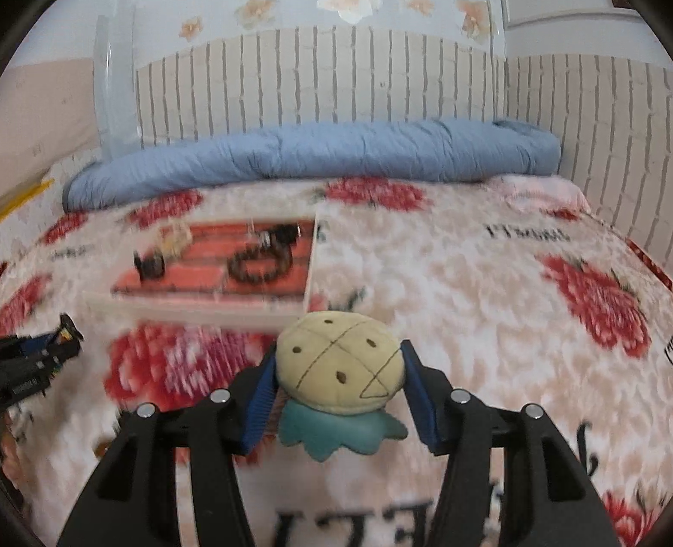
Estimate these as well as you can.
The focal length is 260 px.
**Question:** How far away does pixel (494, 369) sit from the point where this was shot?
a: 206 millimetres
b: 407 millimetres
**Answer:** a: 206 millimetres

**Question:** What distance separates pixel (515, 417) from the camera?
a: 61 millimetres
b: 41 millimetres
c: 28 millimetres
d: 89 millimetres
**Answer:** a: 61 millimetres

**Question:** Please tell me the depth of pixel (207, 108) as seen from the camera.
a: 210 millimetres
b: 913 millimetres
c: 437 millimetres
d: 100 millimetres
**Answer:** b: 913 millimetres

**Question:** What's the distance between pixel (494, 369) and pixel (505, 85)?
a: 737 millimetres
b: 1409 millimetres
**Answer:** b: 1409 millimetres

**Question:** depth from camera for pixel (350, 331)
a: 106 millimetres
b: 164 millimetres
**Answer:** a: 106 millimetres

**Question:** Note to self: check how much farther pixel (505, 85) is from the camera than pixel (173, 199).
a: 359 millimetres
b: 137 millimetres
c: 222 millimetres
**Answer:** c: 222 millimetres

